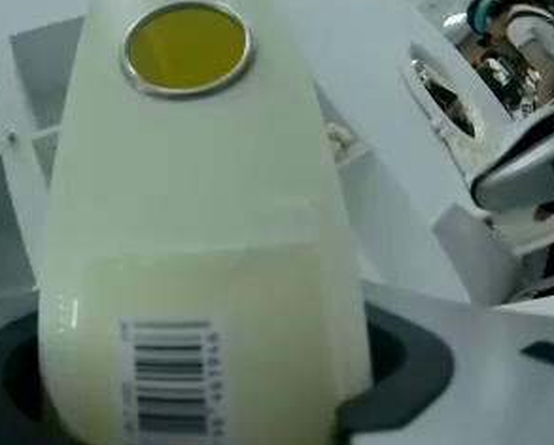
distance camera to the spot at pixel (405, 256): 80.9 centimetres
dist the spot at pixel (38, 178) to the spot at pixel (348, 23): 152.4 centimetres
more distant: the spot at pixel (294, 4) or the spot at pixel (12, 273): the spot at pixel (294, 4)
distance from camera to the spot at pixel (38, 178): 36.2 centimetres
closest between the spot at pixel (375, 67) and the spot at pixel (445, 8): the spot at pixel (375, 67)
range to the spot at pixel (348, 23): 125.8 centimetres
